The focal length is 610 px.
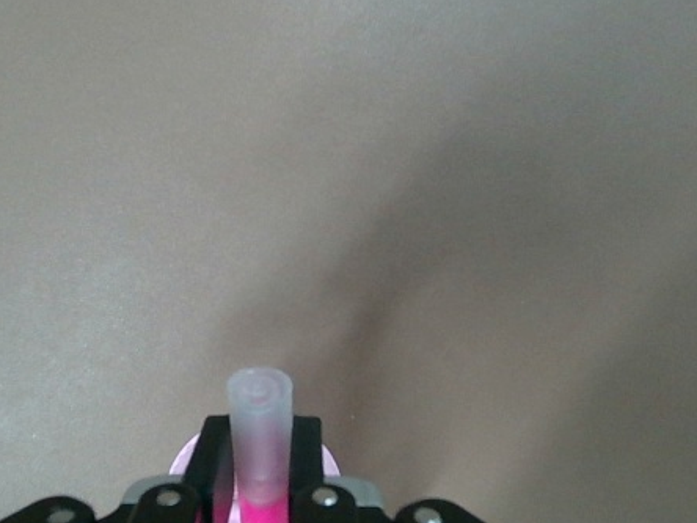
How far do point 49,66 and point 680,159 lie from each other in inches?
11.51

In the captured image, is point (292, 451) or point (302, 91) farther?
point (302, 91)

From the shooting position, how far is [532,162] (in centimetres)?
28.6

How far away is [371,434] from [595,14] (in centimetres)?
21.9

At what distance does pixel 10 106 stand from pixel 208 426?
19.3 centimetres

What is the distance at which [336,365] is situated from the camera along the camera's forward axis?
0.282 metres

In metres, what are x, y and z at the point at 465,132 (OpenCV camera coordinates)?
(0.053, -0.059, 0.282)

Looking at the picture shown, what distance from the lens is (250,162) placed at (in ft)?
0.893

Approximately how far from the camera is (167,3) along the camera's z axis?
0.264 m

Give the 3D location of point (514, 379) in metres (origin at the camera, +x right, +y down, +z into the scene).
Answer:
(0.076, 0.055, 0.291)

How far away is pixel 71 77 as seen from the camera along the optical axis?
261 millimetres

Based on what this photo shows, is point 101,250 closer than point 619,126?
Yes

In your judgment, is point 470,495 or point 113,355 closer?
point 113,355

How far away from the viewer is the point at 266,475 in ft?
0.507

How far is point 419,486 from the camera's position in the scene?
0.289m

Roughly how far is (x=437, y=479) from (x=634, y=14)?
23.4 cm

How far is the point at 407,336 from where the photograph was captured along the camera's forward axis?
0.933 ft

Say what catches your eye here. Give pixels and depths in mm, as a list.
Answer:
- pink marker (258, 493): 156 mm
